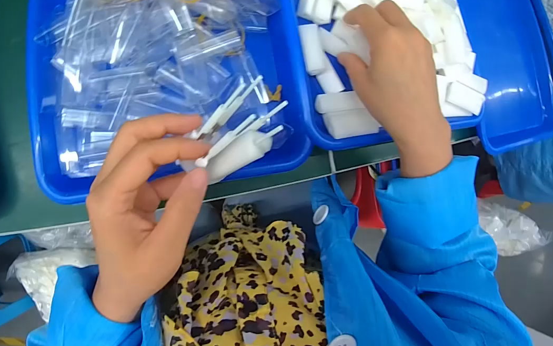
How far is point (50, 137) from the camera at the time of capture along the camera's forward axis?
0.775 ft

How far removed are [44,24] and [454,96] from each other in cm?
43.1

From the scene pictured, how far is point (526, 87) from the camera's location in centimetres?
41.0

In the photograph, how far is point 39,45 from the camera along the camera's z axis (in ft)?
0.707

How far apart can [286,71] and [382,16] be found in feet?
0.332

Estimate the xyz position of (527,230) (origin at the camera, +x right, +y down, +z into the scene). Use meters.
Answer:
(0.792, 0.189, 0.774)

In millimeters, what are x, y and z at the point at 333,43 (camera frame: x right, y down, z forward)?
(59, -125, 297)

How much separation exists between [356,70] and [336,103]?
3.9cm

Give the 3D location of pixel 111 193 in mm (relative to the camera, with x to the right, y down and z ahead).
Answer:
(-91, 13, 163)

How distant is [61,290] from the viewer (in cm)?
21.9

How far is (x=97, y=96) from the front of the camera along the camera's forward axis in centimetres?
23.5

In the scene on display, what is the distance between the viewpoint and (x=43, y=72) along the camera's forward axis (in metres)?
0.219

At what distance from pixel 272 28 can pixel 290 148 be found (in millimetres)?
115

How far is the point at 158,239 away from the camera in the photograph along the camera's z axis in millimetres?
174

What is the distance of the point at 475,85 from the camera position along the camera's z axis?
318mm

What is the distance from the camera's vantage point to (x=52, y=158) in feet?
0.777
